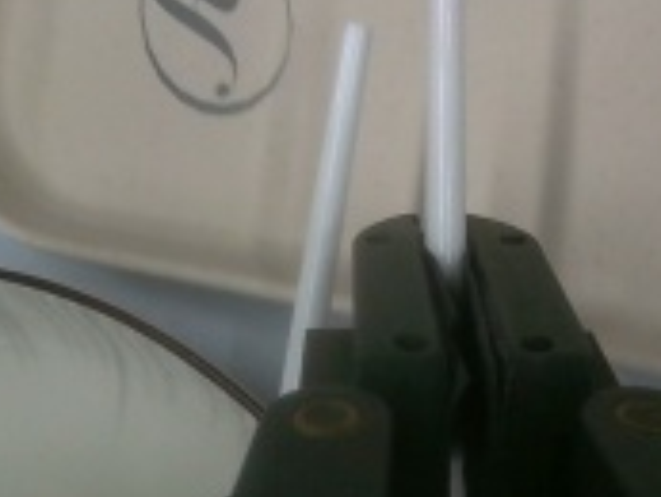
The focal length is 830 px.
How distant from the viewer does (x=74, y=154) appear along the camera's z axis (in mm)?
157

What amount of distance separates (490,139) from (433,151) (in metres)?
0.012

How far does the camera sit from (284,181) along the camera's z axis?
146 mm

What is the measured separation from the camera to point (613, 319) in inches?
5.08

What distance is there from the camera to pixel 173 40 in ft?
0.499

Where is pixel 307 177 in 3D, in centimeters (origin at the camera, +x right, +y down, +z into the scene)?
(-0.4, -1.2, 14.4)

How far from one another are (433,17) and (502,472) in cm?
8.5

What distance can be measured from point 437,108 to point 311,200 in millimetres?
27

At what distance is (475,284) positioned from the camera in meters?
0.091

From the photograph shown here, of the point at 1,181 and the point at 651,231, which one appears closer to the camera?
the point at 651,231

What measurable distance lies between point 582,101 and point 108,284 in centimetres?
9.1

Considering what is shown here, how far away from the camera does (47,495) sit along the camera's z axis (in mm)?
155

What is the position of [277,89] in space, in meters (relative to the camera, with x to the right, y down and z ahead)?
(-0.009, -0.028, 0.146)

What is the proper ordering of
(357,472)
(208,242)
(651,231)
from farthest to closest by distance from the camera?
(208,242) → (651,231) → (357,472)

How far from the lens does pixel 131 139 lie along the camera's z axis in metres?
0.154

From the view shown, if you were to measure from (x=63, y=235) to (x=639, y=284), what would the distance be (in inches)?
3.94

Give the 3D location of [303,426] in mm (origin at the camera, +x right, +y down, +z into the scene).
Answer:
(-2, 15, 70)

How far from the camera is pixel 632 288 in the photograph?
0.422ft

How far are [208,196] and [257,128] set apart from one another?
1.5 cm

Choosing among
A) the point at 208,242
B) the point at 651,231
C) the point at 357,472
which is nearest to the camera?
the point at 357,472

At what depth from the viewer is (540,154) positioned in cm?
13.3

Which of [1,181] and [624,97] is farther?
[1,181]
